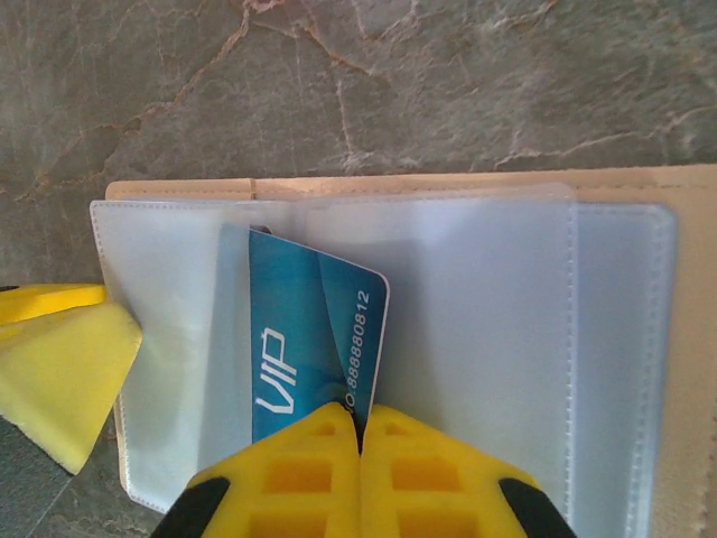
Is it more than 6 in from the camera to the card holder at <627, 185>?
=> No.
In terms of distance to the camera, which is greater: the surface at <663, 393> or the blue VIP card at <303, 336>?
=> The blue VIP card at <303, 336>.
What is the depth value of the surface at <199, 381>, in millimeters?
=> 128 mm.
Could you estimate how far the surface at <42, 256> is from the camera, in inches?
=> 7.2 in.
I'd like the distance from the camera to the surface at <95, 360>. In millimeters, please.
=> 112 mm.
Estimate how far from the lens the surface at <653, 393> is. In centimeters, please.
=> 7.3 cm.
